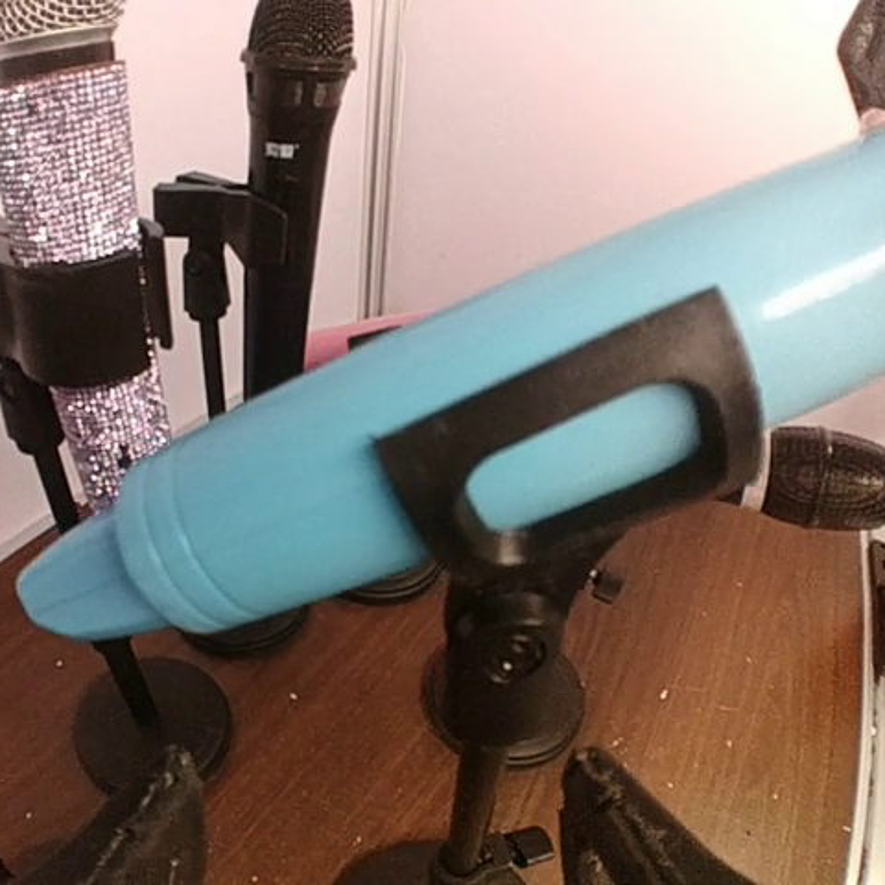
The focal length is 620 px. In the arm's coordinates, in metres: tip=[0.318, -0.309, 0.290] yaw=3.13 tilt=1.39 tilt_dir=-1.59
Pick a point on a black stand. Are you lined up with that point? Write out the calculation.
Black stand: at (207, 211)
Where the gripper would land if lowered vertically: below the picture
Error right in the picture: about -0.087 m
Error up in the picture: about 0.247 m
Picture right, in the arm's axes = (cos(yaw), sin(yaw)) = (cos(3.13), sin(3.13)) = (-1.000, 0.012)
Picture up, in the arm's axes = (-sin(yaw), cos(yaw)) = (-0.012, -1.000)
Move = error right * picture right + error up * picture up = -0.087 * (-1.000, 0.012) + 0.247 * (-0.012, -1.000) = (0.084, -0.248) m
Target = tip + move = (0.318, -0.309) + (0.084, -0.248) = (0.402, -0.557) m
Distance to move = sqrt(0.084^2 + (-0.248)^2) = 0.262 m
Lined up (within 0.02 m)? 0.262 >= 0.02, so no
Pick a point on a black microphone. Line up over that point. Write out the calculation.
Black microphone: at (297, 56)
Where the gripper would land if lowered vertically: below the picture
Error right in the picture: about -0.040 m
Error up in the picture: about 0.220 m
Picture right, in the arm's axes = (cos(yaw), sin(yaw)) = (cos(3.13), sin(3.13)) = (-1.000, 0.012)
Picture up, in the arm's axes = (-sin(yaw), cos(yaw)) = (-0.012, -1.000)
Move = error right * picture right + error up * picture up = -0.040 * (-1.000, 0.012) + 0.220 * (-0.012, -1.000) = (0.037, -0.220) m
Target = tip + move = (0.318, -0.309) + (0.037, -0.220) = (0.355, -0.529) m
Distance to move = sqrt(0.037^2 + (-0.220)^2) = 0.223 m
Already lined up (within 0.02 m)? 0.223 >= 0.02, so no
